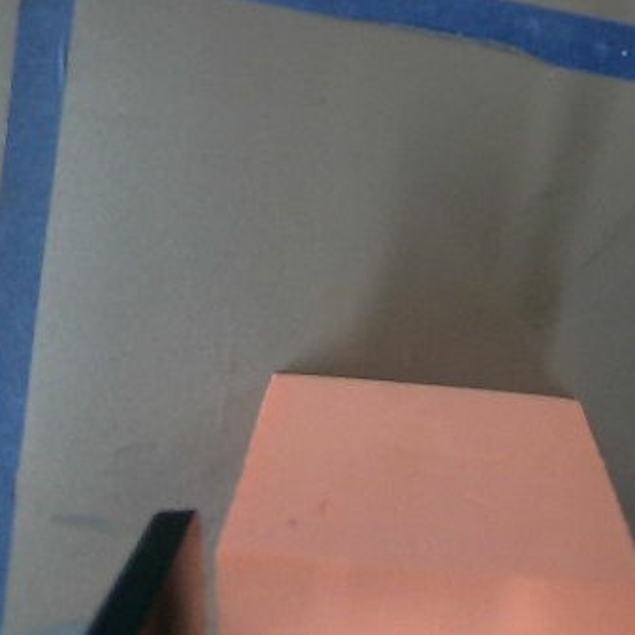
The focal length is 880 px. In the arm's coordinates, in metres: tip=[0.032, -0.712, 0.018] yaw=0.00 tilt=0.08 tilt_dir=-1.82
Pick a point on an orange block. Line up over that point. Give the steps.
Orange block: pixel (413, 521)
Going straight down, the gripper lands at: (458, 477)
Error right in the picture: about -0.008 m
Error up in the picture: about 0.019 m (as if seen from straight overhead; perspective puts the point's pixel below the landing spot)
Picture right, in the arm's axes = (cos(yaw), sin(yaw)) = (cos(0.00), sin(0.00)) = (1.000, 0.000)
Picture up, in the arm's axes = (-sin(yaw), cos(yaw)) = (0.000, 1.000)
Move = error right * picture right + error up * picture up = -0.008 * (1.000, 0.000) + 0.019 * (0.000, 1.000) = (-0.008, 0.019) m
New position = tip + move = (0.032, -0.712) + (-0.008, 0.019) = (0.024, -0.693) m
Distance to move = sqrt((-0.008)^2 + 0.019^2) = 0.021 m
Lined up to begin with (within 0.02 m)? 0.021 >= 0.02, so no
